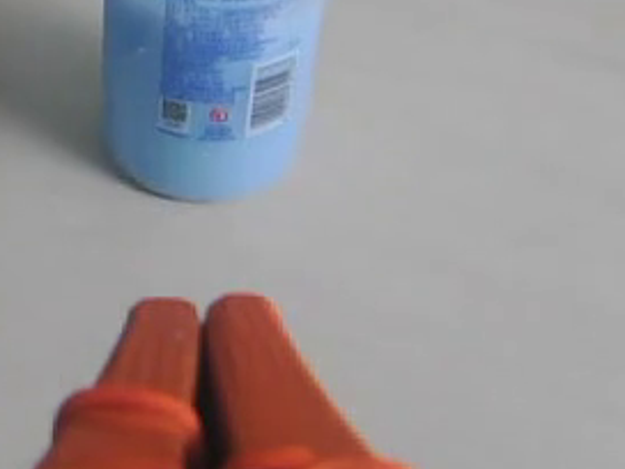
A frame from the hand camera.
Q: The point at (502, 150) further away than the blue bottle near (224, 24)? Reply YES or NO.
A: YES.
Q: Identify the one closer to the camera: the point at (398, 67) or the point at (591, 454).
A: It's the point at (591, 454).
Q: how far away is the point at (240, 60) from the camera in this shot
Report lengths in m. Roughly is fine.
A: Close to 0.41 metres.
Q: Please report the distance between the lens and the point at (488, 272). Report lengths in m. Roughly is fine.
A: Looks like 0.47 metres.
